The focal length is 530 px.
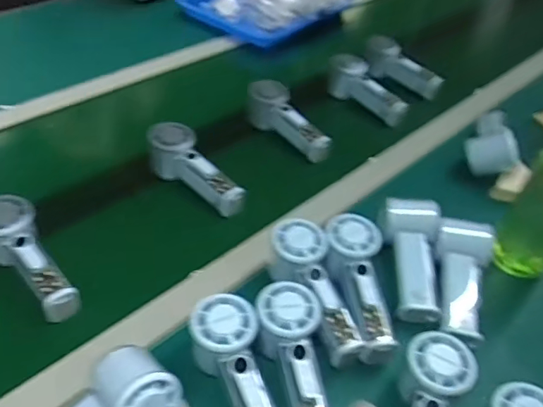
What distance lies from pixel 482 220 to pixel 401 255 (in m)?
0.175

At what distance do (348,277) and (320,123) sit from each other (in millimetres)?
436

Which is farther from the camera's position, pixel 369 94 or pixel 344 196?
pixel 369 94

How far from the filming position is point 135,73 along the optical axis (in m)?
0.910

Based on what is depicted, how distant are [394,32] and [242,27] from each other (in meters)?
0.436

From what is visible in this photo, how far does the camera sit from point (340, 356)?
1.659ft

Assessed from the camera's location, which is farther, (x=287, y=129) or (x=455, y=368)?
(x=287, y=129)

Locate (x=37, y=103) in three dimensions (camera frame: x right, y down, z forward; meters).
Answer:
(-0.380, -0.162, 0.860)

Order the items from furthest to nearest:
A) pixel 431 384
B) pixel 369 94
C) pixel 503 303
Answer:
1. pixel 369 94
2. pixel 503 303
3. pixel 431 384

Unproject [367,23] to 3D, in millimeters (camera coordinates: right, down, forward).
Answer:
(238, -446, 1313)

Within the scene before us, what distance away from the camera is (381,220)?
0.600 meters

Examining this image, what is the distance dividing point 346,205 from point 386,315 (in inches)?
7.84

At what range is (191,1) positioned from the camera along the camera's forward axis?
1.110 metres

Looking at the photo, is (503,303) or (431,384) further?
(503,303)

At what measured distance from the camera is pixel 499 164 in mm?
677

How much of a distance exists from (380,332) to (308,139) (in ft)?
1.043

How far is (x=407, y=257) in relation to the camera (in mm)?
569

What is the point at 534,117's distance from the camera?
0.793 meters

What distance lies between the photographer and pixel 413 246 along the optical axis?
0.575 metres

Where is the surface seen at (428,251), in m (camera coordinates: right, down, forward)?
(0.171, 0.052, 0.579)

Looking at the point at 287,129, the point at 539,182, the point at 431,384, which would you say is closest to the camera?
the point at 431,384

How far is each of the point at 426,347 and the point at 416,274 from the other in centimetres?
10.9

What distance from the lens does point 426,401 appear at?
1.452 ft
